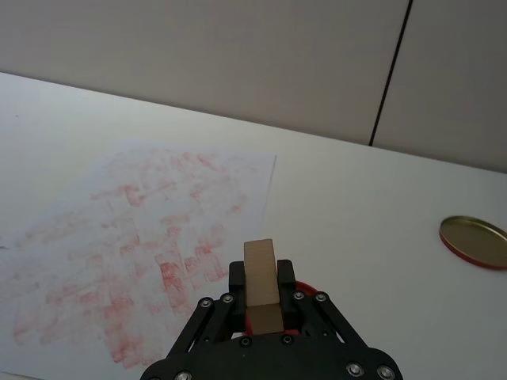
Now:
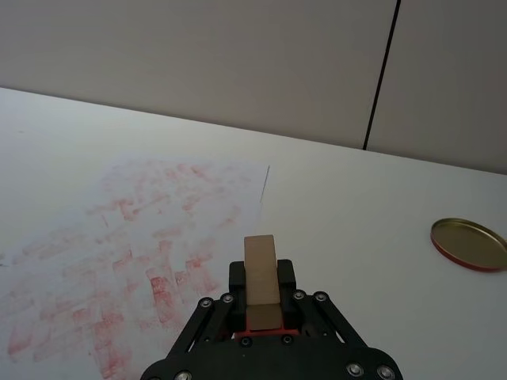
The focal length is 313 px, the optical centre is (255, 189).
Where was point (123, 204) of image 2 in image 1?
[128, 190]
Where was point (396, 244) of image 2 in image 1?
[405, 237]
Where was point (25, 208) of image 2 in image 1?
[27, 191]
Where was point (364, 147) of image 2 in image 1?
[370, 143]
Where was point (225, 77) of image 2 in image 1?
[232, 68]
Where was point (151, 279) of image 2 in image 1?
[160, 265]
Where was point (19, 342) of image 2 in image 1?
[25, 324]
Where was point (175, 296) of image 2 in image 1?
[186, 282]
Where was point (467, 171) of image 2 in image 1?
[472, 169]
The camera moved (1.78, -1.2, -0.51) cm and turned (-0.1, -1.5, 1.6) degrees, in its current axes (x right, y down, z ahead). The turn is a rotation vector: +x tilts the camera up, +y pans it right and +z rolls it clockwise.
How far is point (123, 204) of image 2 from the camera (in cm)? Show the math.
Same point in image 1: (128, 190)
Lens distortion: small
With the camera's turn undone = (128, 190) rotated by (0.1, 1.5, -1.6) degrees = (138, 193)
Disparity in x = 138 - 123 = 15 px
Pixels from centre = 138 - 255 = -117 px
Depth = (focal length * move right - pixels from centre * move ahead) / disparity = (313 * 1.78 - (-117) * (-0.51)) / 15 = (557.14 - 59.67) / 15 = 497.47 / 15 = 33.2 cm
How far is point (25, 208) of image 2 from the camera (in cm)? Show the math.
Same point in image 1: (27, 191)
Lens distortion: small
With the camera's turn undone = (27, 191) rotated by (0.1, 1.5, -1.6) degrees = (39, 197)
Disparity in x = 39 - 25 = 14 px
Pixels from centre = 39 - 255 = -216 px
Depth = (focal length * move right - pixels from centre * move ahead) / disparity = (313 * 1.78 - (-216) * (-0.51)) / 14 = (557.14 - 110.16) / 14 = 446.98 / 14 = 31.9 cm
